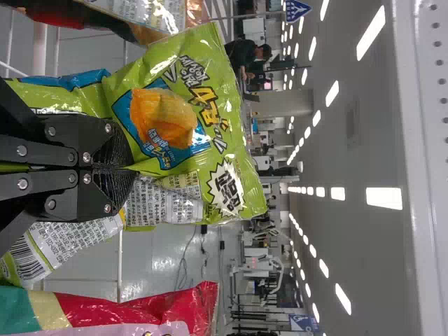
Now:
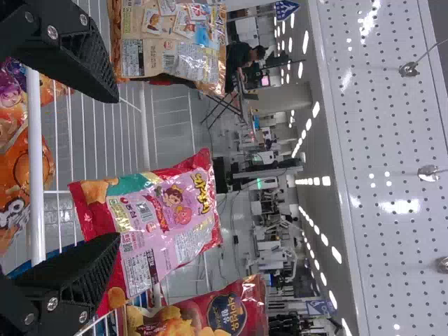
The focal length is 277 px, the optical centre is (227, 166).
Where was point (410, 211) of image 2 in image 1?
out of view
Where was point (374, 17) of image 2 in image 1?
out of view
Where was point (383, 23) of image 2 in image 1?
out of view
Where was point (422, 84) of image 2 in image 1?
out of view
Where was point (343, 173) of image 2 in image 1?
[430, 251]
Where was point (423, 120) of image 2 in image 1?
out of view
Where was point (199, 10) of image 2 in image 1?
out of view
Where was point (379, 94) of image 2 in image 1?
out of view
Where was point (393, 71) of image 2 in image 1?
out of view
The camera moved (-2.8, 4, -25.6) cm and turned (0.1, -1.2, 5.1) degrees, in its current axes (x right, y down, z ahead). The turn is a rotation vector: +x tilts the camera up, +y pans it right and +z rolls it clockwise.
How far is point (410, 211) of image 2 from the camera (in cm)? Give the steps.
Match in image 1: out of view, so can't triangulate
Depth ≈ 44.3 cm
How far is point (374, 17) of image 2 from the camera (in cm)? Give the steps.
Match in image 1: out of view, so can't triangulate
Depth ≈ 48.2 cm
